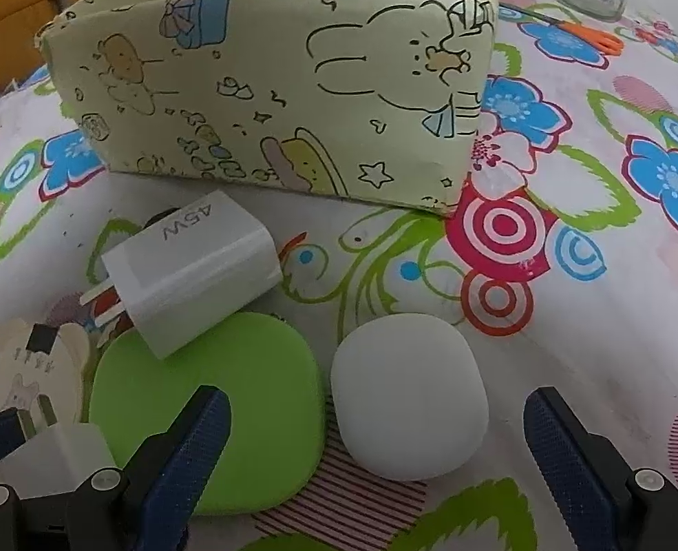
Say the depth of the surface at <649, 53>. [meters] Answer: Roughly 0.281 m
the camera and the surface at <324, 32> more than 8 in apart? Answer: No
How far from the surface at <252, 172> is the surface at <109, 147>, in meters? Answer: Roughly 0.086 m
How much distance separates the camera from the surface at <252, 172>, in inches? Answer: Roughly 7.2 in
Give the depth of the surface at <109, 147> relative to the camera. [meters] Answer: Roughly 0.192 m
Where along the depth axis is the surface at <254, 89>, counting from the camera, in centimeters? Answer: Roughly 14.0 cm
